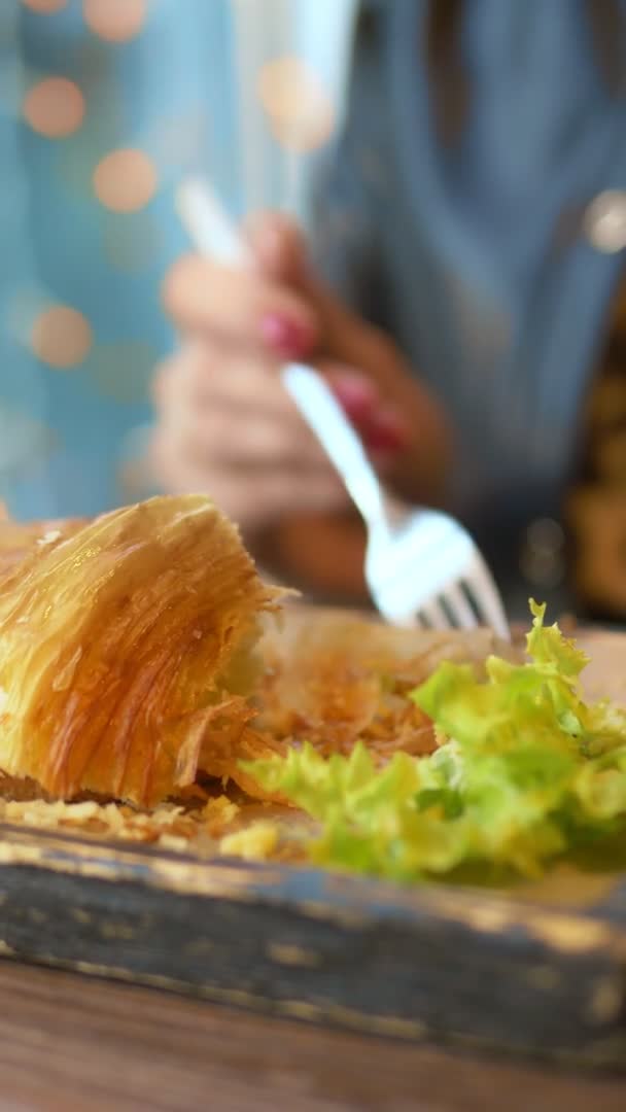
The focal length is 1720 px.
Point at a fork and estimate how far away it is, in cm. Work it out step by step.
Position in the image: (395, 531)
Opposite edges: (179, 188), (506, 638)
Size in pixels = sqrt((506 - 179)^2 + (638 - 188)^2) = 556 px
True size ≈ 15.5 cm
Depth = focal length * true size / size in pixels = 1720 * 15.5 / 556 = 47.9 cm
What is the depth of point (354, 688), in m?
0.431
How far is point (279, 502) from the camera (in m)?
0.715
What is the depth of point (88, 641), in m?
0.378
